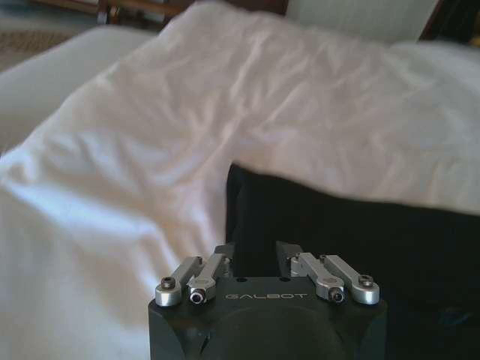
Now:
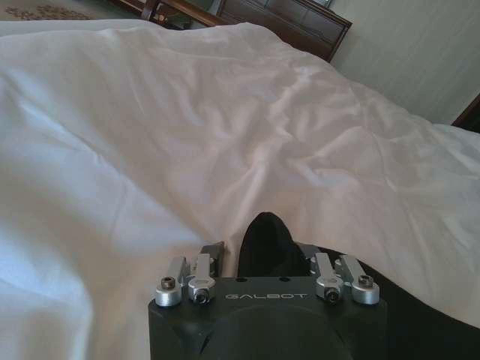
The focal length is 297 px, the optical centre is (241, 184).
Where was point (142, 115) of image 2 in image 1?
[147, 132]
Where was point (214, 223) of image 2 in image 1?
[207, 182]
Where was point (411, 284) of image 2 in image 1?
[333, 186]
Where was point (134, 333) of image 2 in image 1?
[183, 237]
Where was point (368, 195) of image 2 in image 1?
[307, 138]
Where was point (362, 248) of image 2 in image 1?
[300, 173]
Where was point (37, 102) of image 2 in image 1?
[95, 146]
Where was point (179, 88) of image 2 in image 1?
[161, 103]
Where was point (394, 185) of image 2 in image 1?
[332, 123]
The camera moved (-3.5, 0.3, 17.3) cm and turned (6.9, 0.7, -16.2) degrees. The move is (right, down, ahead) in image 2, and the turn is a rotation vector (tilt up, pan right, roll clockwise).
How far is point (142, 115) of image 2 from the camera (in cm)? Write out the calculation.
Same point in image 1: (147, 132)
Lens distortion: small
Corrected for the turn = (147, 132) rotated by (-6.9, -0.7, 16.2) degrees = (158, 144)
Parallax in y = 144 - 115 = 29 px
Pixels from centre = 144 - 184 = -40 px
Depth = (focal length * move down - pixels from centre * move ahead) / parallax = (297 * 0.3 - (-40) * 17.3) / 29 = (89.1 - (-692)) / 29 = 781.1 / 29 = 26.9 cm
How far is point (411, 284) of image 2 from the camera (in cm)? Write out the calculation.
Same point in image 1: (333, 186)
Lens distortion: small
Corrected for the turn = (333, 186) rotated by (-6.9, -0.7, 16.2) degrees = (321, 247)
Parallax in x = 321 - 411 = -90 px
Pixels from centre = 321 - 241 = 80 px
Depth = (focal length * move right - pixels from centre * move ahead) / parallax = (297 * (-3.5) - 80 * 17.3) / (-90) = (-1039.5 - 1384) / (-90) = -2423.5 / (-90) = 26.9 cm
